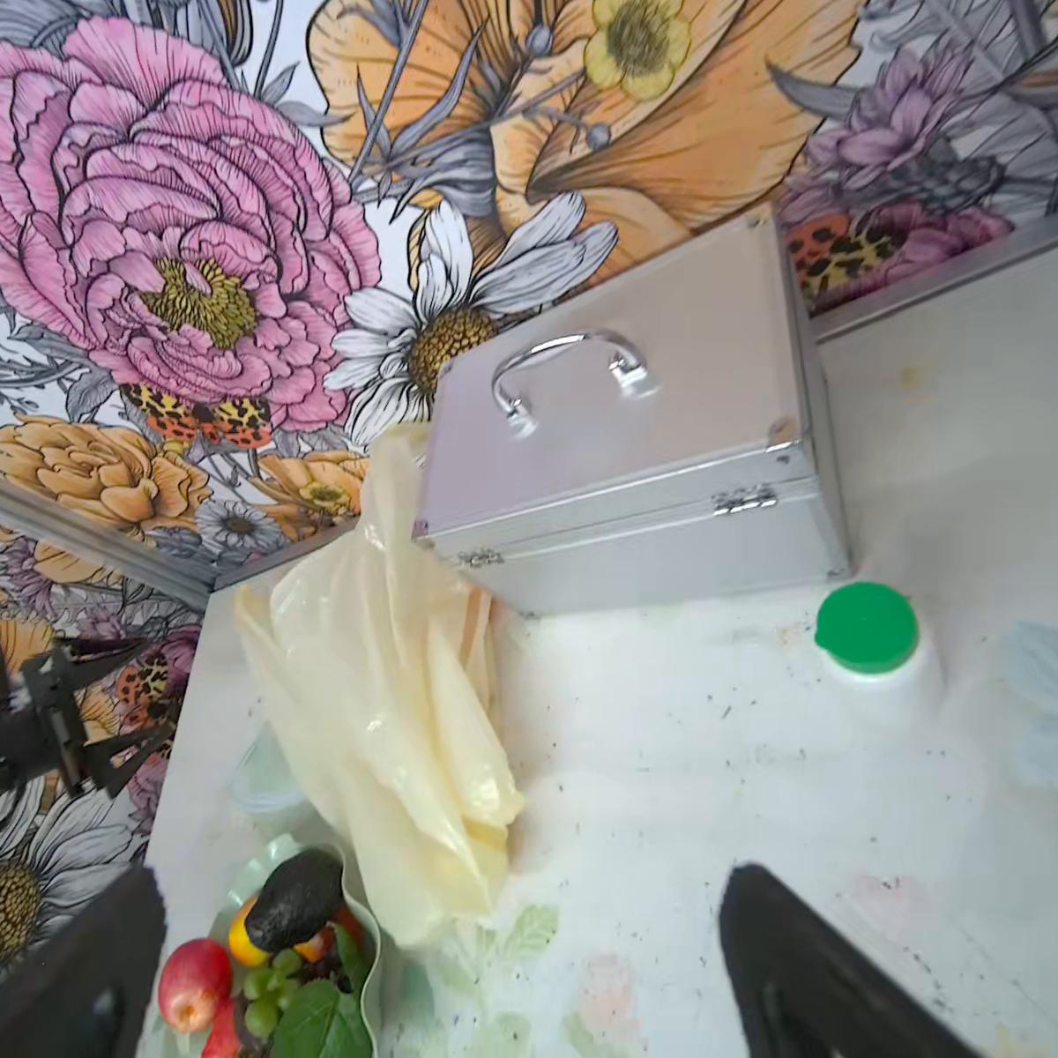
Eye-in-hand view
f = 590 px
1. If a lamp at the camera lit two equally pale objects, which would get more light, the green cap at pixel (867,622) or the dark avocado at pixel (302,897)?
The green cap.
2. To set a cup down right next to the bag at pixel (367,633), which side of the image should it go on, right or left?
Left.
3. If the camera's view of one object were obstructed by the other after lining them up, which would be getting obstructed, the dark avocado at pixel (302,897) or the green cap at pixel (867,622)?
The dark avocado.
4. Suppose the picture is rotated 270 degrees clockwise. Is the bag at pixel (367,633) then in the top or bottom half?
Bottom.
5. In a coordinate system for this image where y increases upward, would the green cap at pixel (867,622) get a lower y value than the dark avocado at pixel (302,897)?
No.
